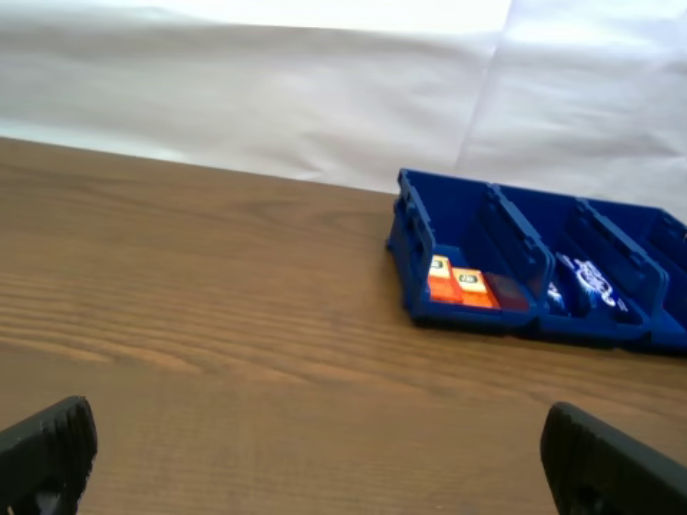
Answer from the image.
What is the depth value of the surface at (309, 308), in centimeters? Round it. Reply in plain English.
In this image, the depth of the surface at (309, 308) is roughly 39 cm.
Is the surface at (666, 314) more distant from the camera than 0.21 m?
Yes
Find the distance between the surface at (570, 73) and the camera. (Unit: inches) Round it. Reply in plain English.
In this image, the depth of the surface at (570, 73) is roughly 22 in.
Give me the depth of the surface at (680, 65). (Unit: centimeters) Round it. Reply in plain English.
The camera is separated from the surface at (680, 65) by 56 cm.
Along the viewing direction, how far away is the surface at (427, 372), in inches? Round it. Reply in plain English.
Seen from the camera, the surface at (427, 372) lies at a depth of 14 in.
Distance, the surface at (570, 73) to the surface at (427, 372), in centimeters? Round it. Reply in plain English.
The straight-line distance between the surface at (570, 73) and the surface at (427, 372) is 41 cm.
